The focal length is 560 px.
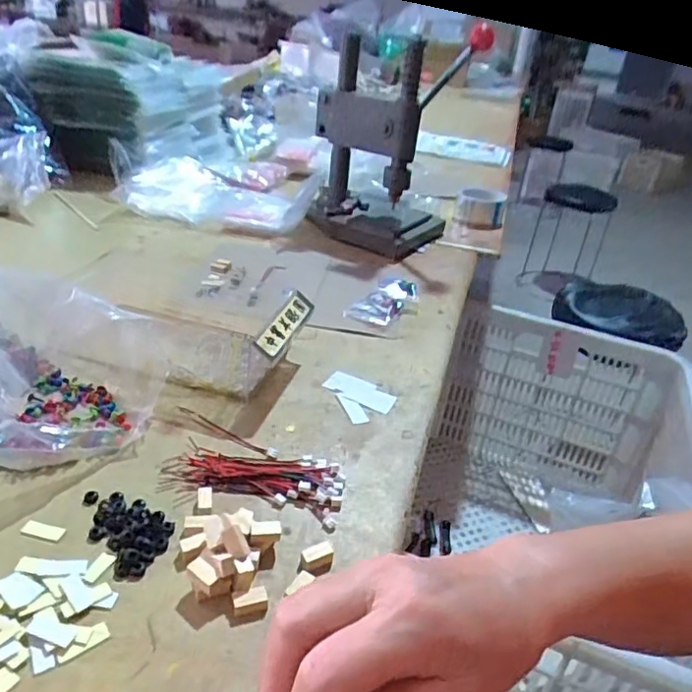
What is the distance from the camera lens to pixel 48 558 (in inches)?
14.42

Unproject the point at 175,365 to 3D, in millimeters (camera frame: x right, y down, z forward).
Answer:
(-161, 18, 533)

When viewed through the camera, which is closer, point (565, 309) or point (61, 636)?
point (61, 636)

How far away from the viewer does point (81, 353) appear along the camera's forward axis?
542mm

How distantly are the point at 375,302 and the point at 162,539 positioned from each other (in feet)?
1.395

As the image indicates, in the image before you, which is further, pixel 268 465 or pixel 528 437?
pixel 528 437

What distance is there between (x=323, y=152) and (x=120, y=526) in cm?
107.2

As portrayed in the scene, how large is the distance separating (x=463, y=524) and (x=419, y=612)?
0.796 m

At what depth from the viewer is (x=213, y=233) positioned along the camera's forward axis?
2.985 ft

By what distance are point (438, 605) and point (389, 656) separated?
0.089ft

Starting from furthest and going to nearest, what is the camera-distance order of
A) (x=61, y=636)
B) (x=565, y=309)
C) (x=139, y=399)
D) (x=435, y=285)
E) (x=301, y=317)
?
1. (x=565, y=309)
2. (x=435, y=285)
3. (x=301, y=317)
4. (x=139, y=399)
5. (x=61, y=636)

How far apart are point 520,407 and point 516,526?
0.727 ft

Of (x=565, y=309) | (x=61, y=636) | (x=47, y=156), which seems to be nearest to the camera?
(x=61, y=636)

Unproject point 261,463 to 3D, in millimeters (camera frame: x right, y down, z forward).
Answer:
(-68, 95, 456)

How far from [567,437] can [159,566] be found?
0.868m

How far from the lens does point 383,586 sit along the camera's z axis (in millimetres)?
229

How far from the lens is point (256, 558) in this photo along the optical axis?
1.221ft

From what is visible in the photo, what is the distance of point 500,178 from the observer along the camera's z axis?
1.463 metres

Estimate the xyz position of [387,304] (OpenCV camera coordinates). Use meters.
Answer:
(0.054, -0.054, 0.727)

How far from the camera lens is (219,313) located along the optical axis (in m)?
0.662

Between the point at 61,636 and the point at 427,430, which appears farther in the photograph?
the point at 427,430

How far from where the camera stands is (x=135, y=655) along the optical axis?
0.319 metres

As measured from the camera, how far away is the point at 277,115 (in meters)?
1.423
